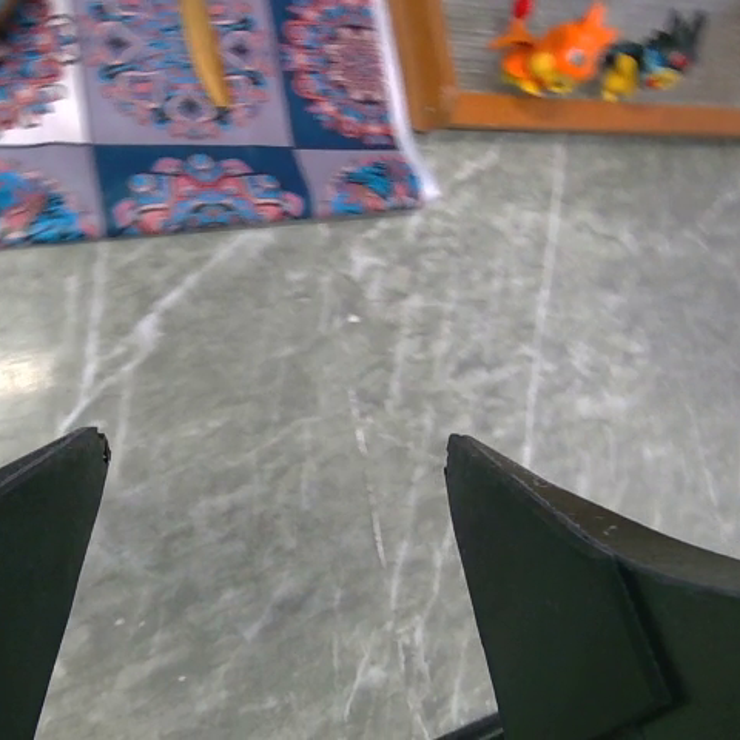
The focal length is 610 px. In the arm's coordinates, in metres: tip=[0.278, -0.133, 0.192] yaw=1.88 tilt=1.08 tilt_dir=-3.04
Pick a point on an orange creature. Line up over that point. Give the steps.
Orange creature: pixel (552, 62)
Where the gripper would land: (161, 458)
Offset right in the image ≈ 0.205 m
Offset up in the image ≈ 0.236 m
Image right, in the arm's axes = (cos(yaw), sin(yaw)) = (cos(1.88), sin(1.88)) = (-0.304, 0.953)
Image up, in the arm's axes = (-sin(yaw), cos(yaw)) = (-0.953, -0.304)
Move = offset right · image right + offset up · image up = 0.205 · (-0.304, 0.953) + 0.236 · (-0.953, -0.304) = (-0.287, 0.124) m
Target = tip + move = (0.278, -0.133) + (-0.287, 0.124) = (-0.009, -0.009) m
Length of the move = √((-0.287)² + 0.124²) = 0.313 m
Lined up before the move (within 0.02 m)? 0.313 ≥ 0.02, so no
